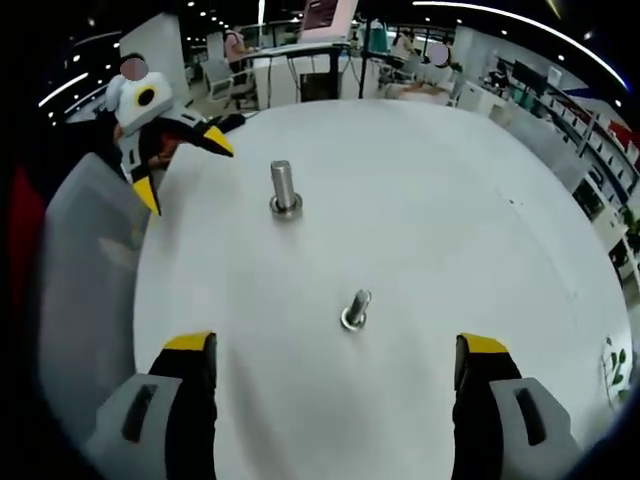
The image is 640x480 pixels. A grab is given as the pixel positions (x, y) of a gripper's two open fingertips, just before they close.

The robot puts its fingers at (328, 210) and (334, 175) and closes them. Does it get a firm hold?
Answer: No

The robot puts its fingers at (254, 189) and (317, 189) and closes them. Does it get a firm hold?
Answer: Yes

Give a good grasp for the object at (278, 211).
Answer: [[264, 199], [301, 178]]

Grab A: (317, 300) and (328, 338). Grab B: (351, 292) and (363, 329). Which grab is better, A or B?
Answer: B

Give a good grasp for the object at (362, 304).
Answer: [[337, 302], [376, 318]]

